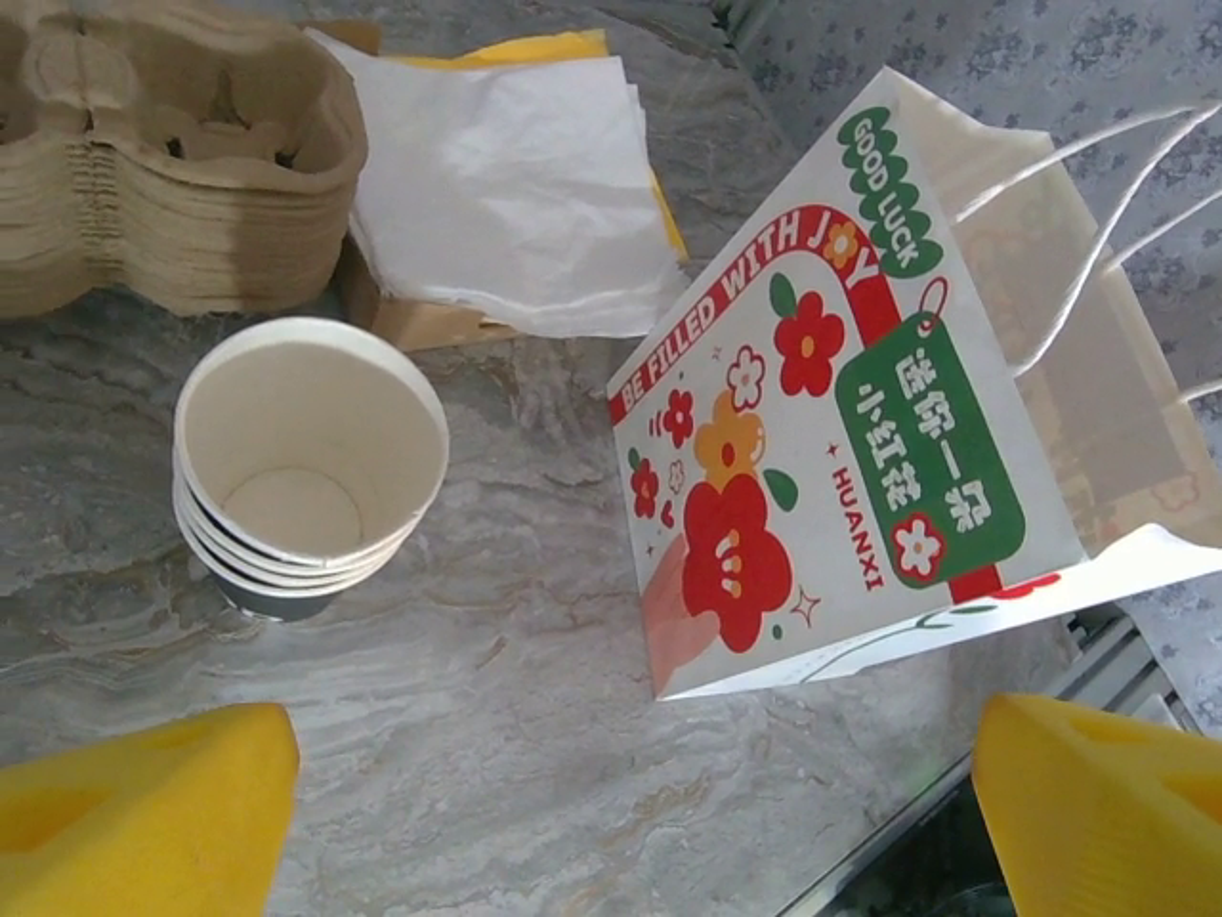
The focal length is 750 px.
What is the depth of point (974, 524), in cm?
25.4
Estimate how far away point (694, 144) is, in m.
0.671
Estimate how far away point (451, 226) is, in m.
0.450
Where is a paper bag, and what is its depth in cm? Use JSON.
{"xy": [850, 495], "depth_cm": 30.8}
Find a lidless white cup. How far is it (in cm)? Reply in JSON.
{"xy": [312, 434], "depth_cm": 32.5}
